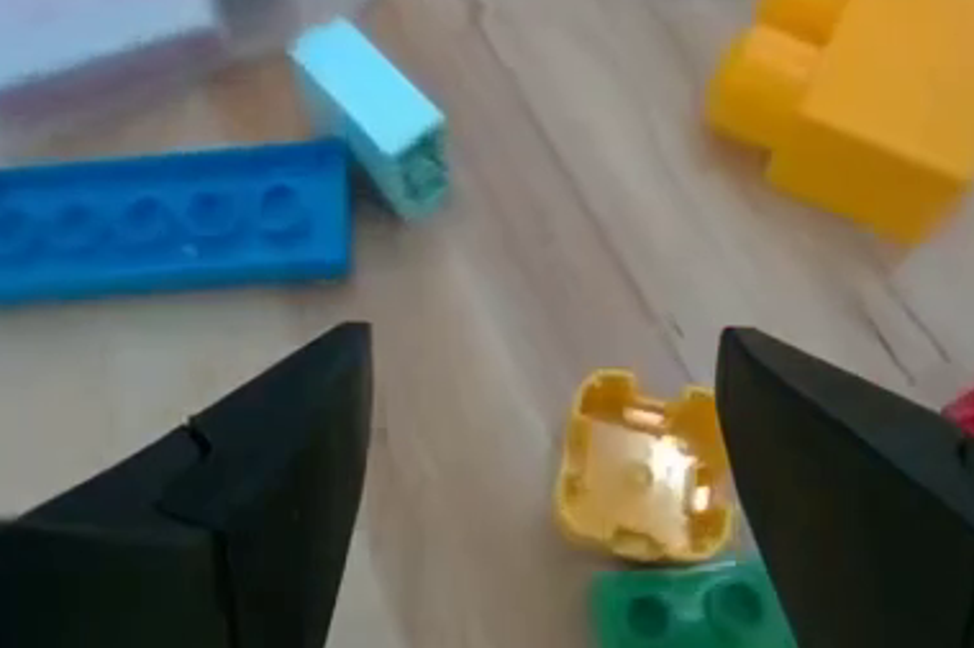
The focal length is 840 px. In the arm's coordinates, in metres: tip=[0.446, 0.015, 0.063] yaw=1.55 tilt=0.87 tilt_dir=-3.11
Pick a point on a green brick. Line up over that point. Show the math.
Green brick: pixel (688, 621)
Spot straight below the gripper: (541, 480)
Offset right in the image ≈ 0.024 m
Offset up in the image ≈ -0.028 m
Image right, in the arm's axes = (cos(yaw), sin(yaw)) = (cos(1.55), sin(1.55)) = (0.021, 1.000)
Image up, in the arm's axes = (-sin(yaw), cos(yaw)) = (-1.000, 0.021)
Move = offset right × image right + offset up × image up = 0.024 × (0.021, 1.000) + (-0.028) × (-1.000, 0.021) = (0.029, 0.023) m
New position = tip + move = (0.446, 0.015) + (0.029, 0.023) = (0.475, 0.038) m
Length of the move = √(0.029² + 0.023²) = 0.037 m
Lined up to begin with (within 0.02 m)? 0.037 ≥ 0.02, so no
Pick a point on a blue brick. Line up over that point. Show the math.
Blue brick: pixel (193, 221)
Spot straight below the gripper: (541, 480)
Offset right in the image ≈ -0.080 m
Offset up in the image ≈ 0.057 m
Image right, in the arm's axes = (cos(yaw), sin(yaw)) = (cos(1.55), sin(1.55)) = (0.021, 1.000)
Image up, in the arm's axes = (-sin(yaw), cos(yaw)) = (-1.000, 0.021)
Move = offset right × image right + offset up × image up = -0.080 × (0.021, 1.000) + 0.057 × (-1.000, 0.021) = (-0.059, -0.079) m
New position = tip + move = (0.446, 0.015) + (-0.059, -0.079) = (0.387, -0.064) m
Length of the move = √((-0.059)² + (-0.079)²) = 0.099 m
Lined up to begin with (within 0.02 m)? 0.099 ≥ 0.02, so no
